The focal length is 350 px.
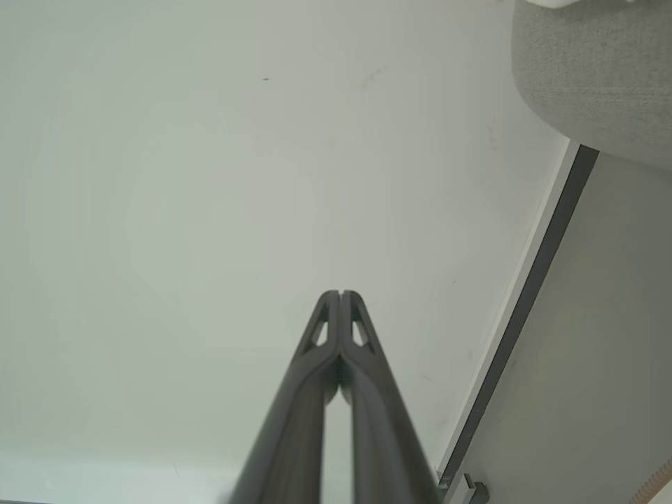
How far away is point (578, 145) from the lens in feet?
1.937

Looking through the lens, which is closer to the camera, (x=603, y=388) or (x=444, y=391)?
(x=603, y=388)

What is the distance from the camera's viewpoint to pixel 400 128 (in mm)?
576

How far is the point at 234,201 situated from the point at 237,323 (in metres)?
0.269

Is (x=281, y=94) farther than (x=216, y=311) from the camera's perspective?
No

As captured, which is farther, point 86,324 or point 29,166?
point 86,324

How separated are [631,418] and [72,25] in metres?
1.006

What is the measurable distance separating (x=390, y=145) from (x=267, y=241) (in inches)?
11.02

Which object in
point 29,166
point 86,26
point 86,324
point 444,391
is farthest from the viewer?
point 444,391

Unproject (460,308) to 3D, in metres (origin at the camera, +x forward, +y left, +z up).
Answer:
(0.737, -0.272, -0.124)

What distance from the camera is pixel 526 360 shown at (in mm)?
743

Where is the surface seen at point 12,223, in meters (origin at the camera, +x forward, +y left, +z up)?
(0.610, 0.578, 0.051)

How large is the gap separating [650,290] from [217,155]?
0.705 metres

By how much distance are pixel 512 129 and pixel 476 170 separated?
8.4 cm

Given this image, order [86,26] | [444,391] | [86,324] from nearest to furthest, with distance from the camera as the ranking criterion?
1. [86,26]
2. [86,324]
3. [444,391]

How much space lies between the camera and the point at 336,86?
0.546 m

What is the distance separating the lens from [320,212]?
63.2 cm

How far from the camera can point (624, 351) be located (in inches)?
20.04

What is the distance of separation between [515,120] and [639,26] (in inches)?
17.06

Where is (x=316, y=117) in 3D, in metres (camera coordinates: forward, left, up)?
(0.564, 0.031, 0.214)

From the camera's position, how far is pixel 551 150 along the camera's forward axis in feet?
1.978

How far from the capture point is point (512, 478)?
0.734m

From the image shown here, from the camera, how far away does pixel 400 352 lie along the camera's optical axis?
2.576 feet
